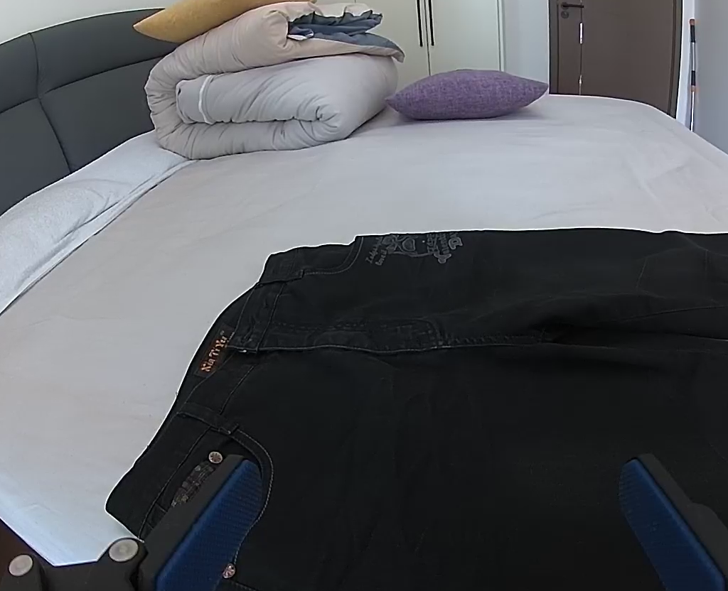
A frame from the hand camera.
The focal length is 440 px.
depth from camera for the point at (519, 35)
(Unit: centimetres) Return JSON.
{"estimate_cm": 249.4}

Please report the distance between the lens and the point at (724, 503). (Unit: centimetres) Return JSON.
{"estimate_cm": 17.4}

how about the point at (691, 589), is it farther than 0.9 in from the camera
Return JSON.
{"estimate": true}

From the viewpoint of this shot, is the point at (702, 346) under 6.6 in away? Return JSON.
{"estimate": false}

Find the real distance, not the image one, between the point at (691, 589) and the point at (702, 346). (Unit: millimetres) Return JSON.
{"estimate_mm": 326}

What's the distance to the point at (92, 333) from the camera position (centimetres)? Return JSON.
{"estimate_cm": 55.9}

